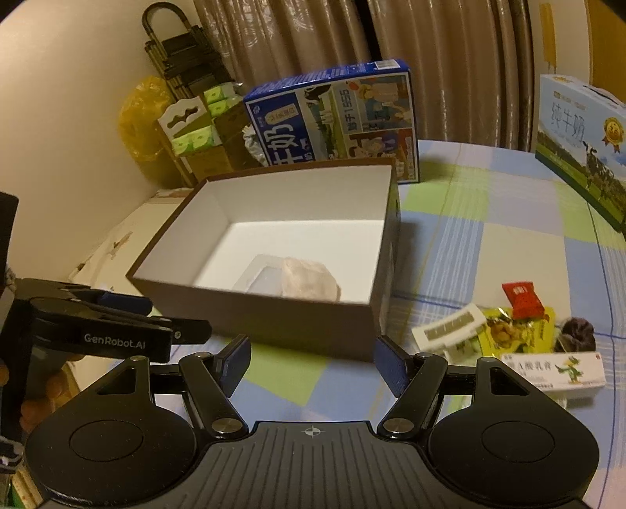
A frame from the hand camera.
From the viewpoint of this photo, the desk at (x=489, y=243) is 37.7 cm away.
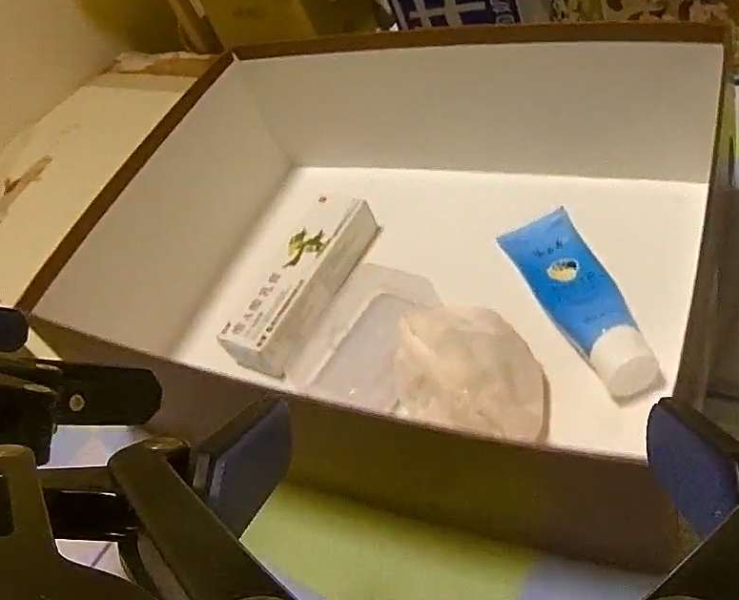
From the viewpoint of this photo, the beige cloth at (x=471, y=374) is 29.8 cm away.
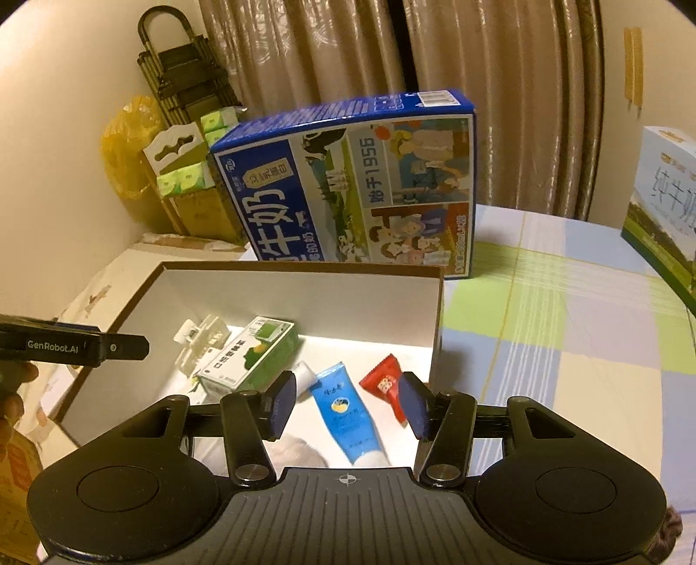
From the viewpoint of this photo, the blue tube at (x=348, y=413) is 29.9 cm away.
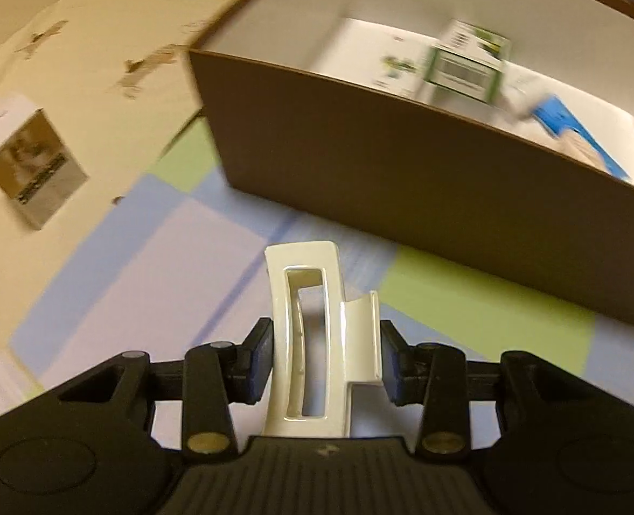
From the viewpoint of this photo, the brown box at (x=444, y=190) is 19.0 cm away.
